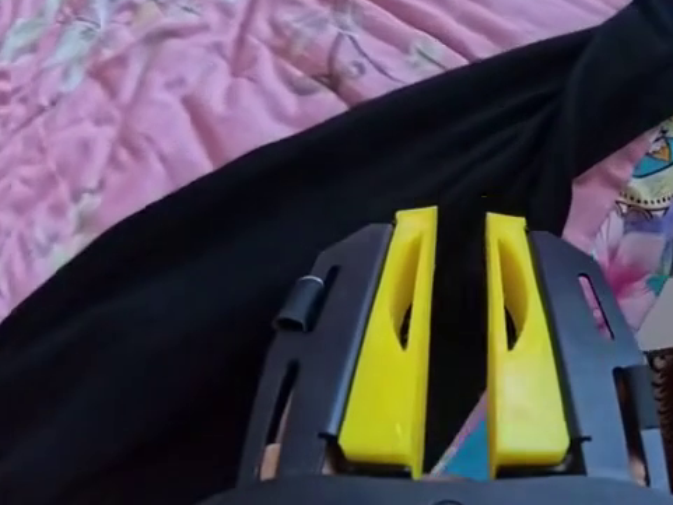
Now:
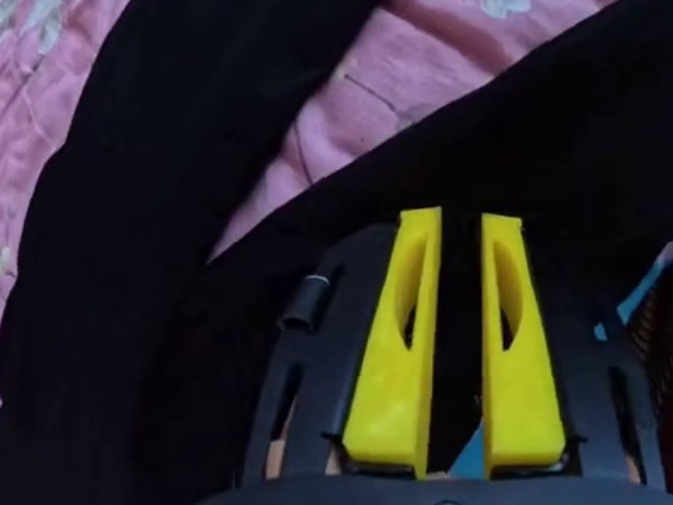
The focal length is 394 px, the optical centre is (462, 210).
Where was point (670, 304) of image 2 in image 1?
hidden
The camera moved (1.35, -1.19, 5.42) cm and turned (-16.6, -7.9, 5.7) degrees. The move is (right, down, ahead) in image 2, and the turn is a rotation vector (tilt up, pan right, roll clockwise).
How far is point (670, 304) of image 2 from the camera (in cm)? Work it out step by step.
Match in image 1: hidden, so can't triangulate
Estimated depth ≈ 41.2 cm
